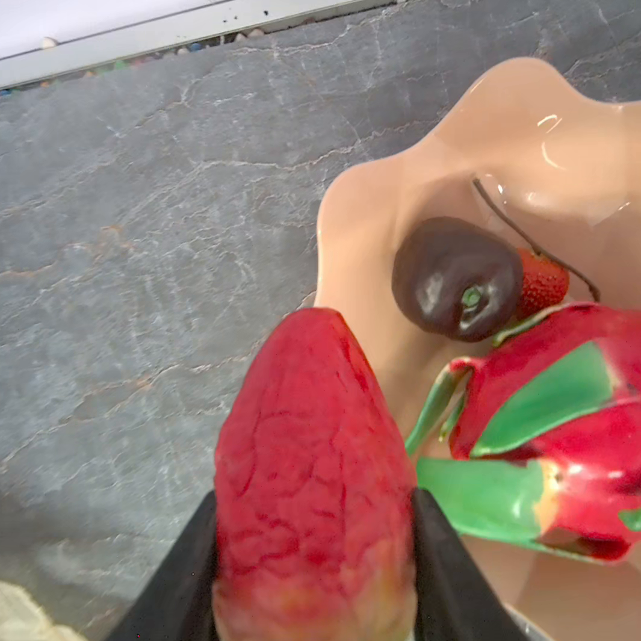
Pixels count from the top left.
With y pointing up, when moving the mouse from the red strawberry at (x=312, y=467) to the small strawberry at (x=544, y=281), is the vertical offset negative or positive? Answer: Positive
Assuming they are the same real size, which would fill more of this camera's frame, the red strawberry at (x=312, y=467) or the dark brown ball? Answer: The red strawberry
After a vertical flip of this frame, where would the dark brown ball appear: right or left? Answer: Right
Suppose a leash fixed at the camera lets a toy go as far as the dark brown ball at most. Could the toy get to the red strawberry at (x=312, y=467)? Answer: Yes
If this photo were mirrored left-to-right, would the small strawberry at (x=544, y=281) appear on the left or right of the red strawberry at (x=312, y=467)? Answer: Left
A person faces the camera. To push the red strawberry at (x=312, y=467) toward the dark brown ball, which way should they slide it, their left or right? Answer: Left
